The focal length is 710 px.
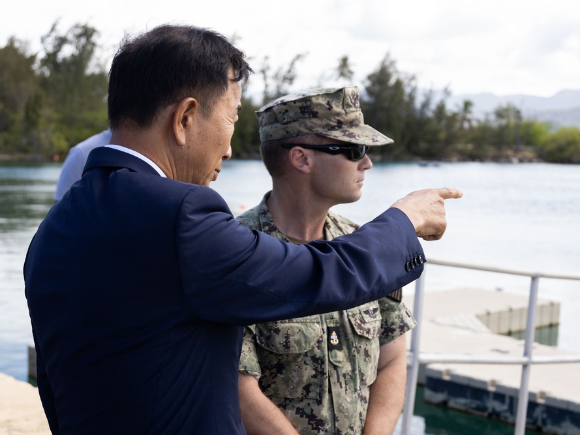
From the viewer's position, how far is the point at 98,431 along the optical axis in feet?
3.75

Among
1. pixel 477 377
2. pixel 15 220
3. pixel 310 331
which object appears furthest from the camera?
pixel 15 220

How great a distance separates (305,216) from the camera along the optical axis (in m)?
2.10

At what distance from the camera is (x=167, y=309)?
1.09 metres

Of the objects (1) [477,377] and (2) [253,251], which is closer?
(2) [253,251]

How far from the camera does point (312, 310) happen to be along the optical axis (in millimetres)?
1153

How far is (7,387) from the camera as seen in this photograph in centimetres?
332

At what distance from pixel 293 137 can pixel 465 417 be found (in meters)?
6.44

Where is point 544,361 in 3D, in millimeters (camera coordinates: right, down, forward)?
(1040, 589, 2918)

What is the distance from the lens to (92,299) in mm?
1090

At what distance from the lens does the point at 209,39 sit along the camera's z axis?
4.02ft

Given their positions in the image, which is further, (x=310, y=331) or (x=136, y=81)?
(x=310, y=331)

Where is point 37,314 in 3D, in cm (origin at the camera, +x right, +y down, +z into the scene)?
(-42, 16, 117)

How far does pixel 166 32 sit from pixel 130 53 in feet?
0.23

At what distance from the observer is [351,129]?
2.03 m

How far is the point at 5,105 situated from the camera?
7604cm

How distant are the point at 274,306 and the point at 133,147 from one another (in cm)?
36

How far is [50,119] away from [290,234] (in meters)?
80.3

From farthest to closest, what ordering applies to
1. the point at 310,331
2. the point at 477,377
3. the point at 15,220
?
the point at 15,220 > the point at 477,377 > the point at 310,331

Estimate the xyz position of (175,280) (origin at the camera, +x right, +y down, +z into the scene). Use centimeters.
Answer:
(-17, 10, 108)

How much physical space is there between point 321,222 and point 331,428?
602 millimetres

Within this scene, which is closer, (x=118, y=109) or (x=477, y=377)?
(x=118, y=109)

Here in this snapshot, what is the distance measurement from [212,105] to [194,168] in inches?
4.5
